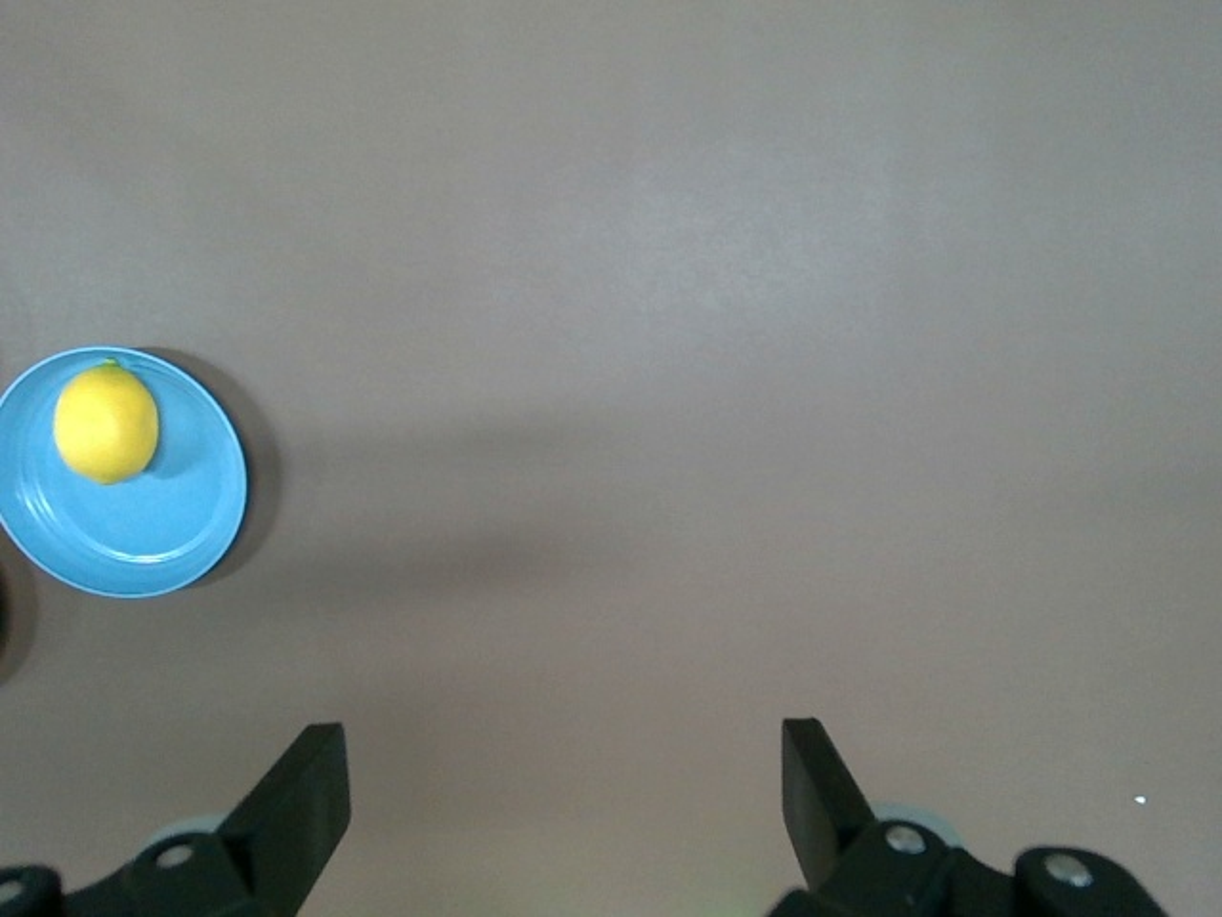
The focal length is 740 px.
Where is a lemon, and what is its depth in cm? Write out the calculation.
Location: (105, 421)
Opposite edges: (80, 373), (132, 476)
Apparent span = √((132 − 80)² + (476 − 373)²) = 115 px
Real span ≈ 8.0 cm
Distance = focal length × real span / apparent span = 740 × 8.0 / 115 = 51.5 cm
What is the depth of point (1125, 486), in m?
0.604
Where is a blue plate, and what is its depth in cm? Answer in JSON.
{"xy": [174, 539], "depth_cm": 58.6}
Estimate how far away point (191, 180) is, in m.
0.551
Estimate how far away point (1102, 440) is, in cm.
59.7
